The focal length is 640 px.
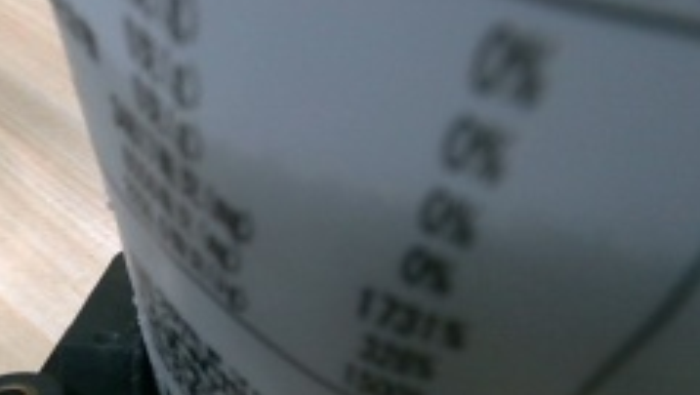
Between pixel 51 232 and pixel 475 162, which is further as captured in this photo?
pixel 51 232

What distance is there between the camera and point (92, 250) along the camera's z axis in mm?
169

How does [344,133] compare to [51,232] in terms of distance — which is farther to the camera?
[51,232]

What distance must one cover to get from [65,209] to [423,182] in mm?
160

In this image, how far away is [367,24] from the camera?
0.04m

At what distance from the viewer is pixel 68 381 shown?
77mm

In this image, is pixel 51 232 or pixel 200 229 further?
pixel 51 232

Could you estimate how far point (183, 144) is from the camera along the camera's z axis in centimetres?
4.6

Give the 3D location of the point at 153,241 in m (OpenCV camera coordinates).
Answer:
(-0.018, 0.004, 0.056)

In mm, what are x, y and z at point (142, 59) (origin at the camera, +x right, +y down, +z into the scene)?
(-15, -10, 44)

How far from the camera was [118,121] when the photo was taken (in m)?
0.05

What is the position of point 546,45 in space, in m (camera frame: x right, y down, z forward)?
(0.011, -0.008, 0.037)

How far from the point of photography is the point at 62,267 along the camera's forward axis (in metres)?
0.16

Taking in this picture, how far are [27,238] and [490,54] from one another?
0.535 ft

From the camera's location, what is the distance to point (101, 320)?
0.275 ft

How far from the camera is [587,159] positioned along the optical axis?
0.04 meters

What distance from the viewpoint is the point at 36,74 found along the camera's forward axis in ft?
0.69

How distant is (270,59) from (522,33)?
0.01m

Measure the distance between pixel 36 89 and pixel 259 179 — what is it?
19.3 cm
